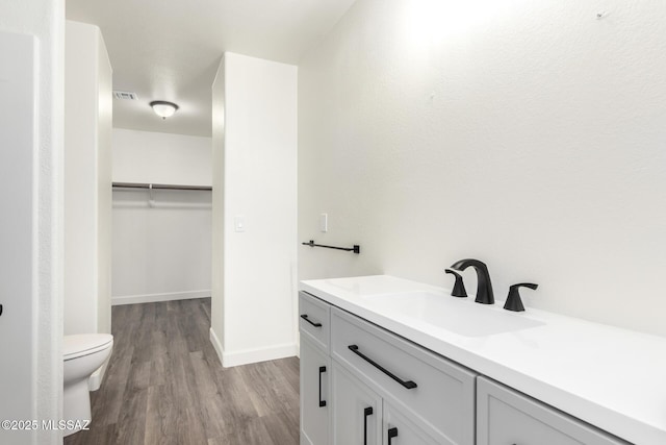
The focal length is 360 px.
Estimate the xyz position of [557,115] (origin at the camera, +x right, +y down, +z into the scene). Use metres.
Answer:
(0.67, -0.32, 1.08)

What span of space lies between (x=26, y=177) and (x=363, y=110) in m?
1.58

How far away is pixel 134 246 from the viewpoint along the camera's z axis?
5.03 m

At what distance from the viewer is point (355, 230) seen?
7.18ft

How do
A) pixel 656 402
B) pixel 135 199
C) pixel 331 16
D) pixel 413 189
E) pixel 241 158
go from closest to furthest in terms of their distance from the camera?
1. pixel 656 402
2. pixel 413 189
3. pixel 331 16
4. pixel 241 158
5. pixel 135 199

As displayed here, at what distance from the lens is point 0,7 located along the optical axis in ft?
4.33

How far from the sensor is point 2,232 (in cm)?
129

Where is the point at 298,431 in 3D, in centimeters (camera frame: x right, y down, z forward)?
(-19, 111, 192)

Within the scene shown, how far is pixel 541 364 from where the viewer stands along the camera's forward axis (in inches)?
26.9

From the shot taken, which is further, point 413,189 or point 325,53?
point 325,53

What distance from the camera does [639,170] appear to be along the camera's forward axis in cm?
89

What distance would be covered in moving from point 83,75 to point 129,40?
1.47 feet

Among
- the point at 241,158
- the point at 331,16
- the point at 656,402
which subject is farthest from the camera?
the point at 241,158

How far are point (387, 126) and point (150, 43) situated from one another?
2002mm

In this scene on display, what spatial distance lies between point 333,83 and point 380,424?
2082 millimetres

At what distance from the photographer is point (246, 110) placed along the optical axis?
2.88 m

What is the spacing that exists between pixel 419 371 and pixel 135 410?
2.00 meters

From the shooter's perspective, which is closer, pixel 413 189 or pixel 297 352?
pixel 413 189

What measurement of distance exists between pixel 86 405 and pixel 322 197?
6.08ft

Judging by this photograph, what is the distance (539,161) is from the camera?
44.4 inches

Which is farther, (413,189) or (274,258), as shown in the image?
(274,258)

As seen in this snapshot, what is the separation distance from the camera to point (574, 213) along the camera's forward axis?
103 centimetres

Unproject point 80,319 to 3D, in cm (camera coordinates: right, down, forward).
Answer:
(-169, 65, 242)
